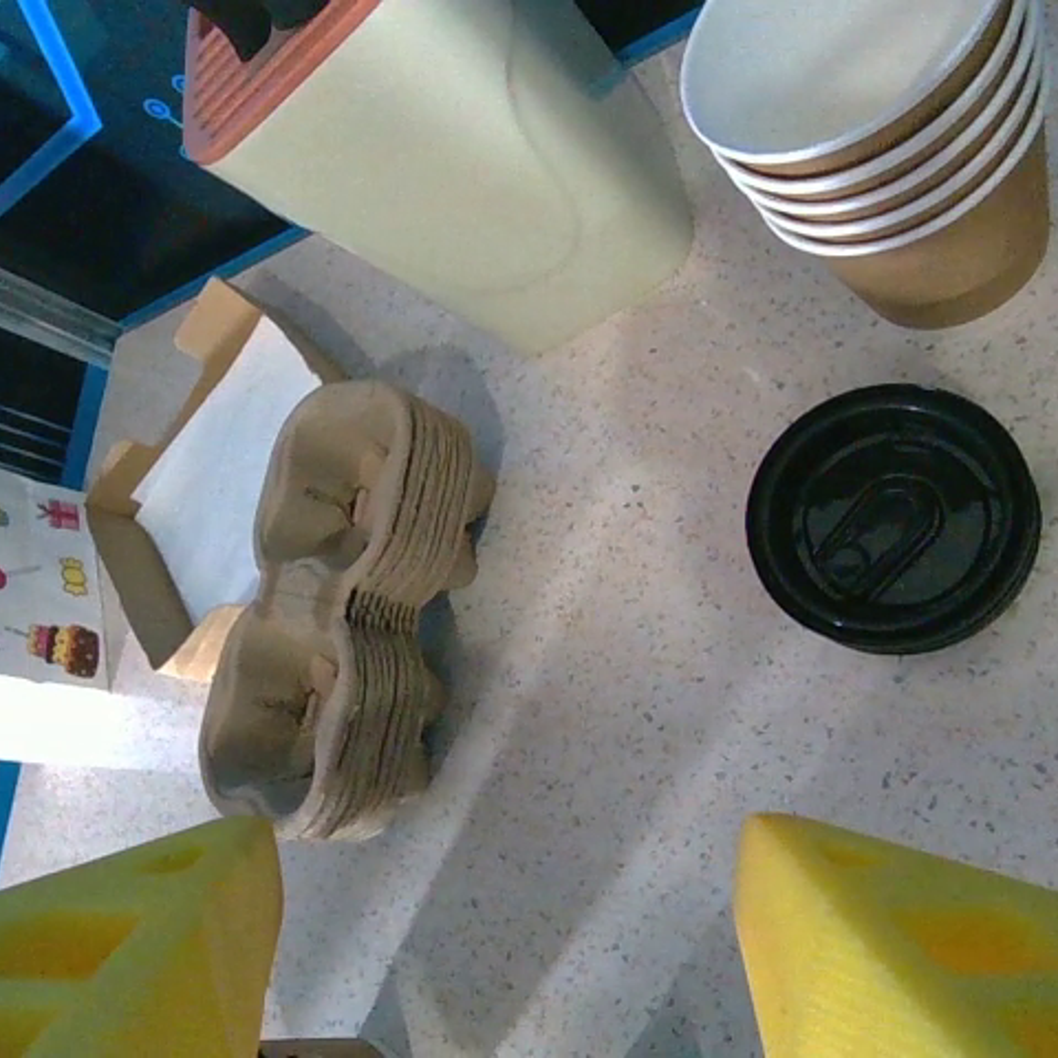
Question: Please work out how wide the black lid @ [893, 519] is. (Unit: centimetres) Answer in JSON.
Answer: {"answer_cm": 9.1}

